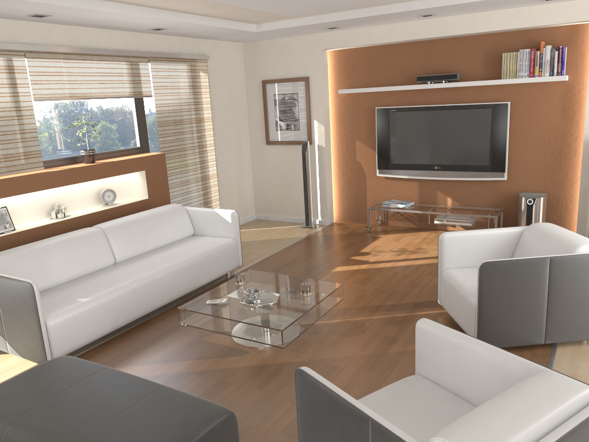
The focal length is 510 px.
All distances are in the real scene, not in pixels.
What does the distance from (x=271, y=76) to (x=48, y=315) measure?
457 centimetres

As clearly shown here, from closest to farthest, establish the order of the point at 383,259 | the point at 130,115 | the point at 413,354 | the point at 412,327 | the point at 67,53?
1. the point at 413,354
2. the point at 412,327
3. the point at 67,53
4. the point at 383,259
5. the point at 130,115

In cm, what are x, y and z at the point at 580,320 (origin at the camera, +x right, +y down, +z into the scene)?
(188, 65, 336)

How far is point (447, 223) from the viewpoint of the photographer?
604 cm

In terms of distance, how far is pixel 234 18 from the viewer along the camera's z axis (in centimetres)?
548

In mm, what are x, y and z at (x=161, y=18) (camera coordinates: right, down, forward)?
(-1233, -1885, 4742)

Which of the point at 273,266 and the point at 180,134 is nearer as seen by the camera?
the point at 273,266

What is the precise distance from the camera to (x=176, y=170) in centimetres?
615

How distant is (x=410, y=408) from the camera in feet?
7.35

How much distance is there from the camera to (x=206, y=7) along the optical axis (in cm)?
473

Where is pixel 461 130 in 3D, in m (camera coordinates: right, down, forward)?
(1.96, -1.07, 6.01)

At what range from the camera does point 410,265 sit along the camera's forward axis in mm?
5237

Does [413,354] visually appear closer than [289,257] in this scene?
Yes

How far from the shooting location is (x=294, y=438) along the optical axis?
8.76 ft

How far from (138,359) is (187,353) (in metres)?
0.34

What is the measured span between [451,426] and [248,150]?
614 cm

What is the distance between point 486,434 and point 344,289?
10.3 ft

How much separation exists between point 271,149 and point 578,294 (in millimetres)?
4735

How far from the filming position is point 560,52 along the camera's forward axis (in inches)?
207

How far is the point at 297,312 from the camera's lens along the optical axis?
3.51m

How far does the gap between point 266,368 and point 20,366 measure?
1.76 meters

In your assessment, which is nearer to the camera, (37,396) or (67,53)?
(37,396)

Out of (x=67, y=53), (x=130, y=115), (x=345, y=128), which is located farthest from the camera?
(x=345, y=128)
